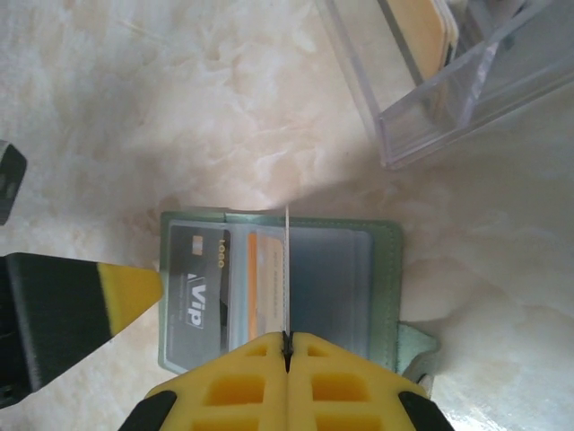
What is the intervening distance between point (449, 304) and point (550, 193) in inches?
1.99

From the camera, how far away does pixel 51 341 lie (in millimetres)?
152

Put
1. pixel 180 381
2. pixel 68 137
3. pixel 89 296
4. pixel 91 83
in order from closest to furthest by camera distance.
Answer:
pixel 180 381 < pixel 89 296 < pixel 91 83 < pixel 68 137

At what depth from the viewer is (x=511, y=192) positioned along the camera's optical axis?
0.119 m

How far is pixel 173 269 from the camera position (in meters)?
0.219

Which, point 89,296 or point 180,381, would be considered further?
point 89,296

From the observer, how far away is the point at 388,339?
14.1cm

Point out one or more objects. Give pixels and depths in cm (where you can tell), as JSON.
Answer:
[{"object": "orange card", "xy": [265, 293], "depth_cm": 17.3}, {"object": "clear box", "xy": [431, 108]}, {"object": "table", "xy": [135, 108], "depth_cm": 26.8}, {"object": "black card", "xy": [195, 287], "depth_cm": 20.6}, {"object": "card holder", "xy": [387, 269], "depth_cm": 14.3}, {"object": "thin sheet", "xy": [288, 261]}]

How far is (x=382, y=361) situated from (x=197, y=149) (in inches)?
6.31

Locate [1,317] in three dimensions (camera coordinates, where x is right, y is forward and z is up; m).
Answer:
(-0.122, 0.149, -0.042)

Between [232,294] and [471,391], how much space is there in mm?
115

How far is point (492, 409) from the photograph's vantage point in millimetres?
122

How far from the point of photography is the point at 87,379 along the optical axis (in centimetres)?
31.4

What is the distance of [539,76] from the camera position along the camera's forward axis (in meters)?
0.114

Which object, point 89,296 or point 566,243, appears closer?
point 566,243

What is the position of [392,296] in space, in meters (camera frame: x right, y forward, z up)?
(0.042, 0.142, -0.031)

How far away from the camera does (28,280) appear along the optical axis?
0.151m

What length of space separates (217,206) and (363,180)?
0.312 ft
